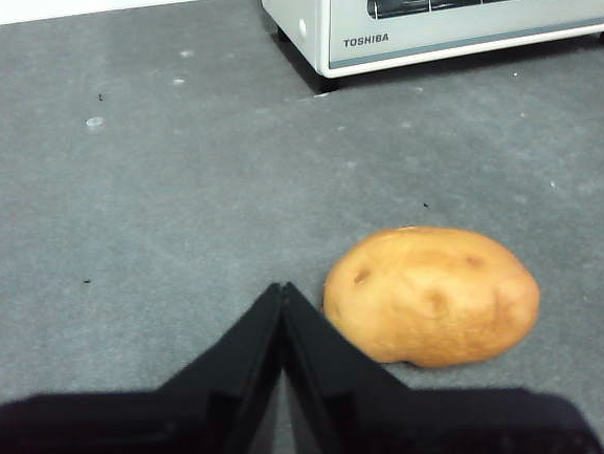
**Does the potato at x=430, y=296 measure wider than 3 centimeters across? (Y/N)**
Y

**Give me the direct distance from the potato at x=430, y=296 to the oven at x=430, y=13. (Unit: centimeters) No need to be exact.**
About 30 centimeters

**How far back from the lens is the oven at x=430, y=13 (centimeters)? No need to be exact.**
About 41 centimeters

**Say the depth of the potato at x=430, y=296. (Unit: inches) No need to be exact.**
About 8 inches

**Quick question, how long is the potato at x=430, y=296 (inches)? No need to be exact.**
About 4 inches

